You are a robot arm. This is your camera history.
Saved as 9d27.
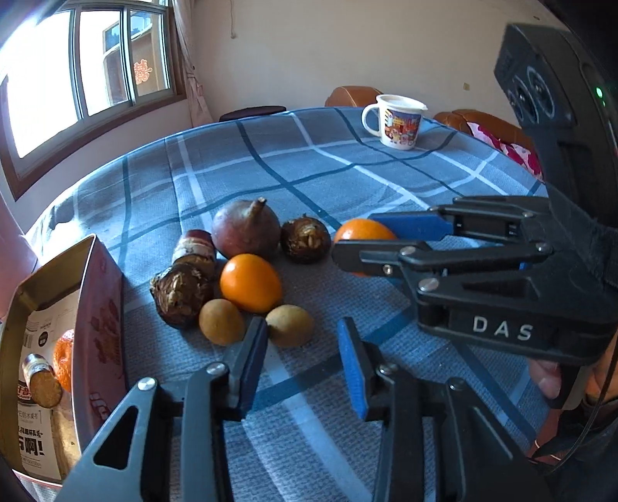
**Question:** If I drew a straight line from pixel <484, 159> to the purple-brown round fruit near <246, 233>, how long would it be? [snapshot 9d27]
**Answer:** Roughly 42.9 cm

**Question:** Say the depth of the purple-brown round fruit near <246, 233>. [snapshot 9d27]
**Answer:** Roughly 15.0 cm

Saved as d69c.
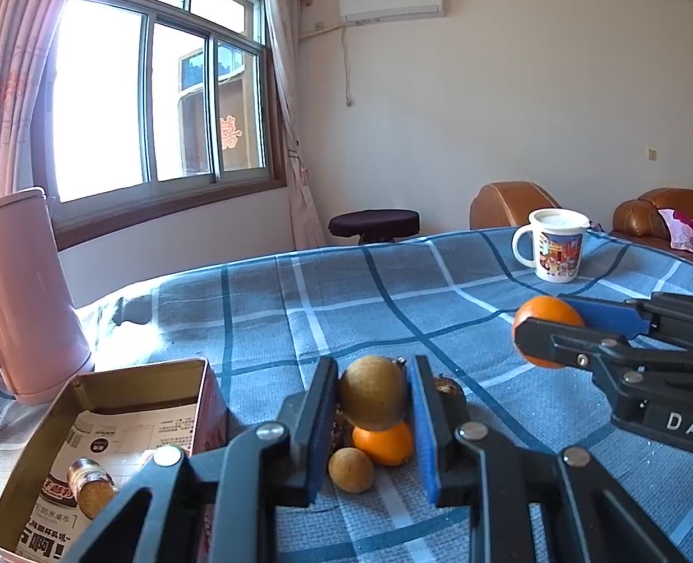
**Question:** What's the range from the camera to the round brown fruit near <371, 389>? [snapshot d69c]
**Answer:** Roughly 10.5 cm

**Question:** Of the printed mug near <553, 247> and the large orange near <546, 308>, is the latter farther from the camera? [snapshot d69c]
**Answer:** No

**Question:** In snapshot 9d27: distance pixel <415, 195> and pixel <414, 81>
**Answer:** Roughly 253.4 cm

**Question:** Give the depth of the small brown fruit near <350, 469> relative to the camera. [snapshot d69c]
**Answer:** Roughly 17.6 cm

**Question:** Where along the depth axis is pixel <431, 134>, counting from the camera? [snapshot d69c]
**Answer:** Roughly 229.5 cm

